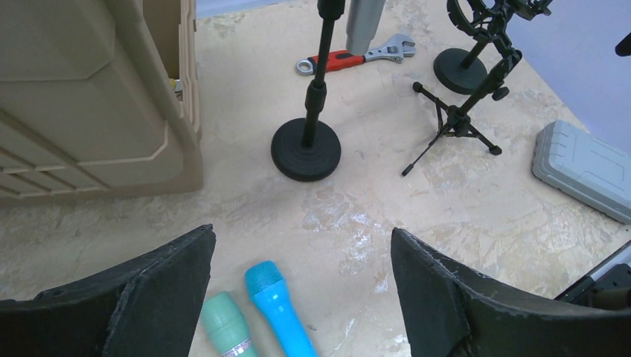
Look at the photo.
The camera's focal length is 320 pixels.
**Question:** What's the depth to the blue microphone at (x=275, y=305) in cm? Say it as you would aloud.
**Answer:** thirty-seven centimetres

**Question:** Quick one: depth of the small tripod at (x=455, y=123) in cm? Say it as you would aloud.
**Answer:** fifty-one centimetres

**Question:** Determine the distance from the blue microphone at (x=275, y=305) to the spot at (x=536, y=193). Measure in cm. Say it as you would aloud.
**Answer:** forty-eight centimetres

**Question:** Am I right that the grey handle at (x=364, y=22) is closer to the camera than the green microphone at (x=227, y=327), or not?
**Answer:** yes

